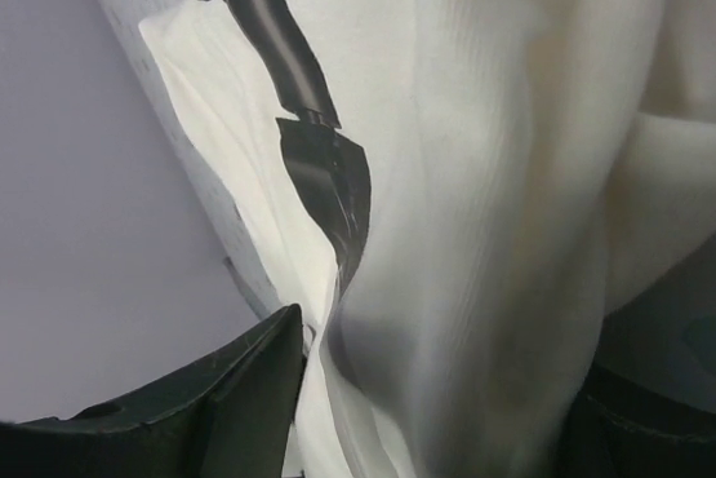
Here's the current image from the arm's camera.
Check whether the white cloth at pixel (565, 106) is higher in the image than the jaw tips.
yes
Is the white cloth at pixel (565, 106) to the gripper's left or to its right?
right
